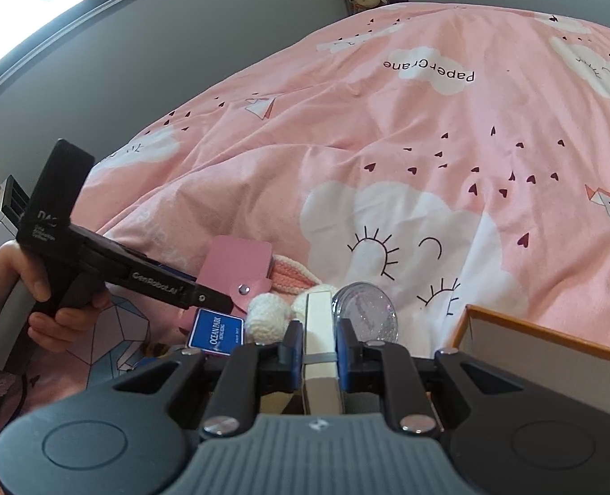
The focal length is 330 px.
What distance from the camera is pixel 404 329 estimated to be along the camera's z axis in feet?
0.907

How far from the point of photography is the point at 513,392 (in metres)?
0.063

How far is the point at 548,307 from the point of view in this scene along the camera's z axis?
0.687 ft

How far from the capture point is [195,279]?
0.989ft

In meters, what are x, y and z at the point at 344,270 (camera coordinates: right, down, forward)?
(0.037, 0.022, 0.312)

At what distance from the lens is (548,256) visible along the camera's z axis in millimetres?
220

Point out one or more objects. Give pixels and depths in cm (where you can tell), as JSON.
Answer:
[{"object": "blue card", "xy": [217, 331], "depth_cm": 22.4}, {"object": "wallet", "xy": [236, 260], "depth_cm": 30.6}, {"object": "thin white box", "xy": [320, 327]}]

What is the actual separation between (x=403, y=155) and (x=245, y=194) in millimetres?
182

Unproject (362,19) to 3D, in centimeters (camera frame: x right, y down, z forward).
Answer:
(16.3, -67.6, 81.9)

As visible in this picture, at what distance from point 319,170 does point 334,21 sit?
6.197 ft

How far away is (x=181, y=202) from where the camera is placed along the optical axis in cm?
32.6

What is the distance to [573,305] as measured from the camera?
0.195 m

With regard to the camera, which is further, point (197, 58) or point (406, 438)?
point (197, 58)

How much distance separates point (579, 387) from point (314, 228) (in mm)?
265

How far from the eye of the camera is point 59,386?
218mm

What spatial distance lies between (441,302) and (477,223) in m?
0.080

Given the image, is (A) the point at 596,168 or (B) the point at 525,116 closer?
(A) the point at 596,168

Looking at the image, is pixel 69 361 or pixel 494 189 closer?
pixel 69 361
